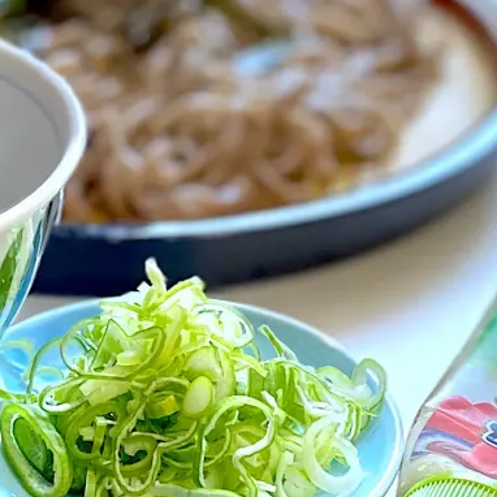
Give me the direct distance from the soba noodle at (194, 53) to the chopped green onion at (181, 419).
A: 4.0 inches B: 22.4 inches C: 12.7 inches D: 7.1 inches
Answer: D
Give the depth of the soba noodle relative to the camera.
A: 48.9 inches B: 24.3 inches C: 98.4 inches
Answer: B
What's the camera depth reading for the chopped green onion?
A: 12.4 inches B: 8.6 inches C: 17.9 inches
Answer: C
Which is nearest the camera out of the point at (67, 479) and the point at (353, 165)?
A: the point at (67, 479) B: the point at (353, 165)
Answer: A
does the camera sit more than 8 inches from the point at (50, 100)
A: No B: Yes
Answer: B
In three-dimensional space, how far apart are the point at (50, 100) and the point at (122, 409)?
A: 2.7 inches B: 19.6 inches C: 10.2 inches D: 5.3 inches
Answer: A
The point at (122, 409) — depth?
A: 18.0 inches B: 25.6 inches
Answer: A
